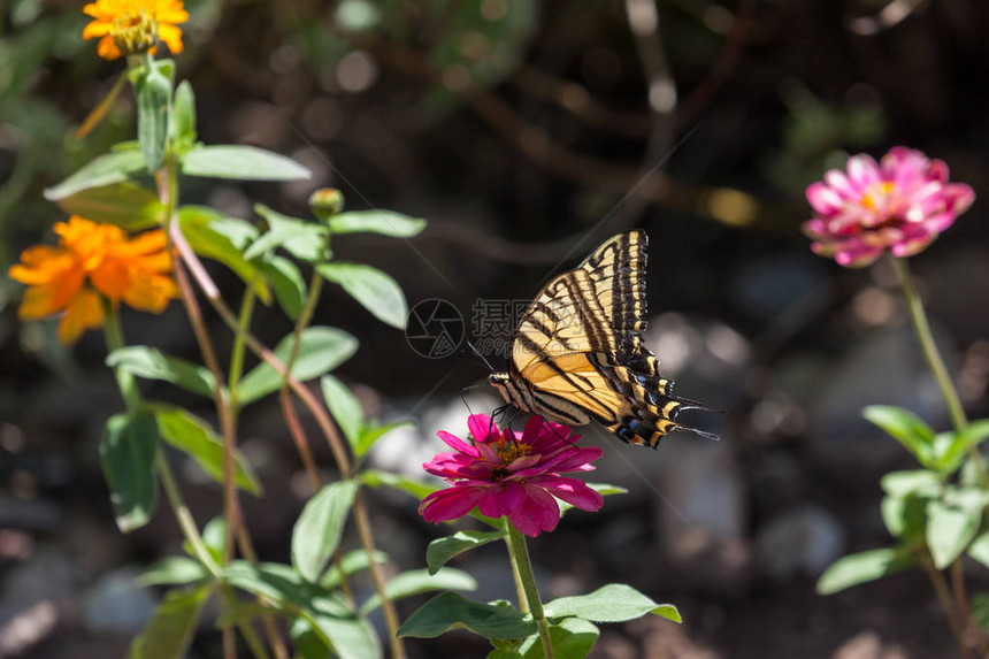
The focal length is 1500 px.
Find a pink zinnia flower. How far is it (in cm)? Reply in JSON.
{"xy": [511, 474], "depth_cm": 36.5}
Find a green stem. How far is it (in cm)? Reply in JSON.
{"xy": [930, 346], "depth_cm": 46.6}
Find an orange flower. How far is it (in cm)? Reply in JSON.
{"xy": [93, 275], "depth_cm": 46.7}
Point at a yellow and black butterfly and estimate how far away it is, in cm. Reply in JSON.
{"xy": [592, 350], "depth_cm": 41.5}
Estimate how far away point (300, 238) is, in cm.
42.4
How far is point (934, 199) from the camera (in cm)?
48.1
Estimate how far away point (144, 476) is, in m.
0.442
